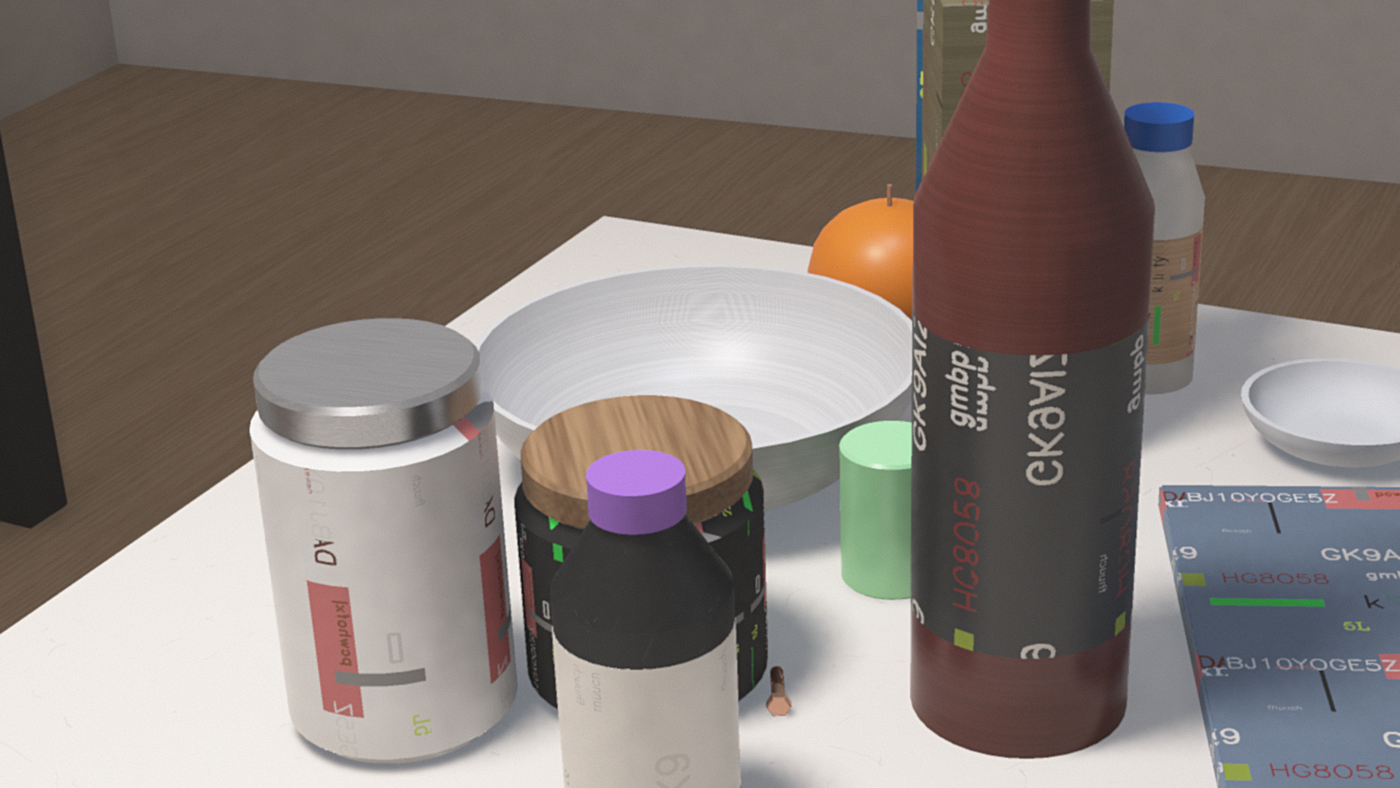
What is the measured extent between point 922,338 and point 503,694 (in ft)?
0.641

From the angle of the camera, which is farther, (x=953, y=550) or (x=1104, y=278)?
(x=953, y=550)

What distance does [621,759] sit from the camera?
67.6 centimetres

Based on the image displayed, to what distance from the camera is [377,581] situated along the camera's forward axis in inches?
28.20

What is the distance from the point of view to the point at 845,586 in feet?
2.791

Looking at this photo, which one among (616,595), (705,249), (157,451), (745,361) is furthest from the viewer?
(157,451)

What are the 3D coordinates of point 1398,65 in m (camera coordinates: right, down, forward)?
(1.135, -0.534, 3.570)

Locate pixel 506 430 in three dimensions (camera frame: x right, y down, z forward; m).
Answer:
(-0.077, 0.015, 0.873)

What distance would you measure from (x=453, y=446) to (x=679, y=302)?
0.307 metres

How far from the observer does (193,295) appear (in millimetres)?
3396

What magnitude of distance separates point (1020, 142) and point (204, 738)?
35.2 centimetres

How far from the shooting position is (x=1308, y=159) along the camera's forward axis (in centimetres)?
369.0

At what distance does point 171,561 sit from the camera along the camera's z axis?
0.888 m

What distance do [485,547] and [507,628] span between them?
0.040m

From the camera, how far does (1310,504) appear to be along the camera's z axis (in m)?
0.877

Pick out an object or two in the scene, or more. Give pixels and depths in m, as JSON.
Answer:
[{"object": "cylinder", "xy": [876, 509], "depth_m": 0.824}, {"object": "bowl", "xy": [712, 354], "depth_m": 0.999}]

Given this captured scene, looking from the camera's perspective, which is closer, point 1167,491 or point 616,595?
point 616,595

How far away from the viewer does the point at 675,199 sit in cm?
370.4
